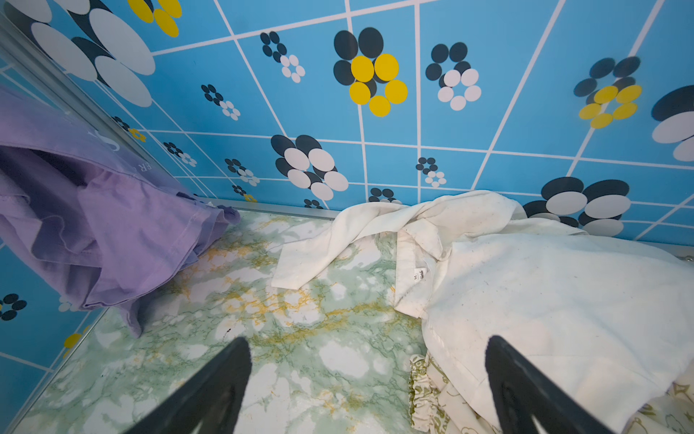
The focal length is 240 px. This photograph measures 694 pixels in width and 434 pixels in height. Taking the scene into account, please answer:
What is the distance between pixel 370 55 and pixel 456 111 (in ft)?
0.457

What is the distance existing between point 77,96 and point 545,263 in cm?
90.3

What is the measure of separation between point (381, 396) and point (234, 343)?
13.35 inches

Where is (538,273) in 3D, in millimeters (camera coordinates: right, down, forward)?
(215, 74, 300)

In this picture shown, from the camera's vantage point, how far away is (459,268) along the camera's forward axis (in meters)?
0.388

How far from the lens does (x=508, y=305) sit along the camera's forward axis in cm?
29.1

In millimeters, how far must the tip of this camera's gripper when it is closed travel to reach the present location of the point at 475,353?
269

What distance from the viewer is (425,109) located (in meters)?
0.355

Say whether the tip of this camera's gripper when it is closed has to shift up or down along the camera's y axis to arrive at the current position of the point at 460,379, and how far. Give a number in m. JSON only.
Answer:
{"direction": "down", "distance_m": 0.146}

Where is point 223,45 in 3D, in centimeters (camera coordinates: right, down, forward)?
(-20.8, -22.9, 35.6)

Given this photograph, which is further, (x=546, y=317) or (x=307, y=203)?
(x=307, y=203)

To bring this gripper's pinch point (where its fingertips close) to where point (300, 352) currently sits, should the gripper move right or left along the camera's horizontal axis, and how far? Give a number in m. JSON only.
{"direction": "left", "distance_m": 0.106}

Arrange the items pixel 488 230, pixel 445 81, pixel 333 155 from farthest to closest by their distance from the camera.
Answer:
pixel 333 155 > pixel 488 230 > pixel 445 81

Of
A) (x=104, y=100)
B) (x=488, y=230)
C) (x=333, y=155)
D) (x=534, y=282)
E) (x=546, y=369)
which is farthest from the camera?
(x=104, y=100)

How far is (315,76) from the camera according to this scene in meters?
0.359

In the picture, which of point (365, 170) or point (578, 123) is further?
point (365, 170)

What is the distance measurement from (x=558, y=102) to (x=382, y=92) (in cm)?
22.3

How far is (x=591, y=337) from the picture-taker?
248mm

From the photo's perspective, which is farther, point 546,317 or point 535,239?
point 535,239

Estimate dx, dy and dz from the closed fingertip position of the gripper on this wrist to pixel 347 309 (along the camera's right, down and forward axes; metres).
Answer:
(-0.029, 0.116, 0.337)

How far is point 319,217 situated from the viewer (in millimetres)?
587

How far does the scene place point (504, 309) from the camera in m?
0.290

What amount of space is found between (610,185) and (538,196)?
3.58 inches

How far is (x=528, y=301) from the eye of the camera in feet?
0.935

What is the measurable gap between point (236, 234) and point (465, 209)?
1.699 feet

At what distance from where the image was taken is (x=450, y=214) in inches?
17.35

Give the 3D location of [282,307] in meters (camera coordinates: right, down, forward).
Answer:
(-0.155, 0.173, 0.456)
